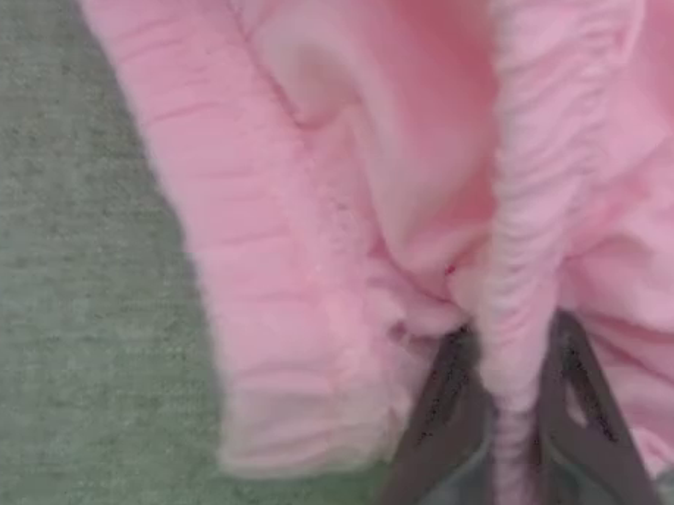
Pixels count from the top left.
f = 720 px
lens-to-surface at (77, 125) distance: 0.12 m.
distance from camera to the surface at (8, 47): 0.12 m.
Euclidean the surface at (605, 455)–the surface at (110, 493): 0.06 m.
the surface at (605, 455)/the surface at (71, 491) farther from lens: The surface at (71, 491).
distance camera to the surface at (203, 398): 0.10 m.
line length the surface at (71, 491) to the surface at (8, 47): 0.07 m.
the surface at (19, 376) depth value: 0.10 m.
